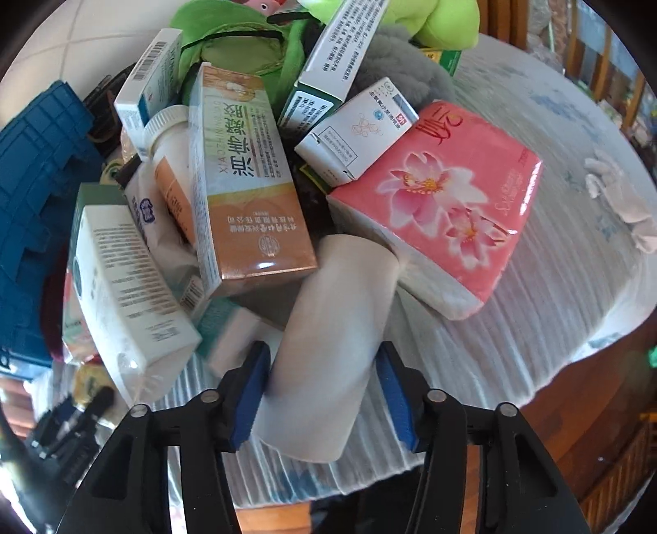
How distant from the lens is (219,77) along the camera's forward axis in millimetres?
100

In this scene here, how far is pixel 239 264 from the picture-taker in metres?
0.086

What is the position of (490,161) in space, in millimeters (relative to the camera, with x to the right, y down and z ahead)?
(85, -61, 100)

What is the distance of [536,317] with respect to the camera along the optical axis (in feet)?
0.373

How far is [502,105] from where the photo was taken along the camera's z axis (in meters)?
0.185

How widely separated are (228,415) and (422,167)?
128 millimetres

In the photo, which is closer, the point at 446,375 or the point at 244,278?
the point at 244,278

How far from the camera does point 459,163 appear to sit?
4.04 inches

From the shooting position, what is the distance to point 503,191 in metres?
0.094

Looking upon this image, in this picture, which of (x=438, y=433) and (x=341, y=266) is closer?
(x=438, y=433)

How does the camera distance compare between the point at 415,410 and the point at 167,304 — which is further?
the point at 167,304

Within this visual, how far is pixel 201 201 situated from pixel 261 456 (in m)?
0.140

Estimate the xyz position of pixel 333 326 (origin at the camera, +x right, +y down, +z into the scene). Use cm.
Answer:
(0.3, 1.8, 9.8)

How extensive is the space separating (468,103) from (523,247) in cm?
18.5

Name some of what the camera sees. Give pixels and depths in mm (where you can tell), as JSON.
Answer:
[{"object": "pink tissue pack", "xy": [444, 205], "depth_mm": 98}, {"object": "white glove", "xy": [620, 197]}, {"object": "white paper roll", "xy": [333, 320], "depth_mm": 99}]

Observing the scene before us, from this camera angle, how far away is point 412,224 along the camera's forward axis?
0.325 feet

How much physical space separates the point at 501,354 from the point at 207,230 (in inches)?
6.24

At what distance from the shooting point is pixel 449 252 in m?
0.092
